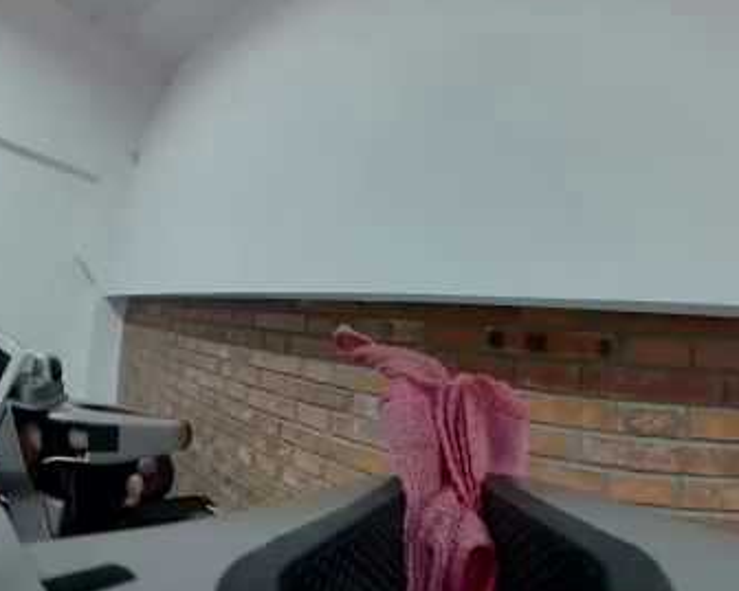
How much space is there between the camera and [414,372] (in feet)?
0.347

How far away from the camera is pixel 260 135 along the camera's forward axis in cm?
102.4

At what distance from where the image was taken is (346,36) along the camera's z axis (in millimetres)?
885

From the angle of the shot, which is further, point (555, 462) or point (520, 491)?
point (555, 462)

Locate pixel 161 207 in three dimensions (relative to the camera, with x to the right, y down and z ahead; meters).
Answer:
(-1.022, -0.426, 1.552)

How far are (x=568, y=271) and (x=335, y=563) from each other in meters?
0.442

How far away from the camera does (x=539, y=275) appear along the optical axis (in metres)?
0.420

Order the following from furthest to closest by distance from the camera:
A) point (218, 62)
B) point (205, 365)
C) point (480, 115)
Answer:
point (218, 62)
point (205, 365)
point (480, 115)

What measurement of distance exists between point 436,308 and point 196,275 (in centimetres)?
83.9

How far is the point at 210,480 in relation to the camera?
115.4 cm

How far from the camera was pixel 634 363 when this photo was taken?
417 mm

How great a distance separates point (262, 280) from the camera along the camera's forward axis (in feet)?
2.740

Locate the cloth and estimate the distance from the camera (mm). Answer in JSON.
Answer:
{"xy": [440, 420], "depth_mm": 100}

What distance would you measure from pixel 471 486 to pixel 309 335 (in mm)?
843

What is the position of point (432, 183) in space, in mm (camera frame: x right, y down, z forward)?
(106, -201, 570)

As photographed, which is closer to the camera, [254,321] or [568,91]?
[568,91]

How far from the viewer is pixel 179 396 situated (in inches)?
55.70

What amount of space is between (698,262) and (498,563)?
1.446 ft
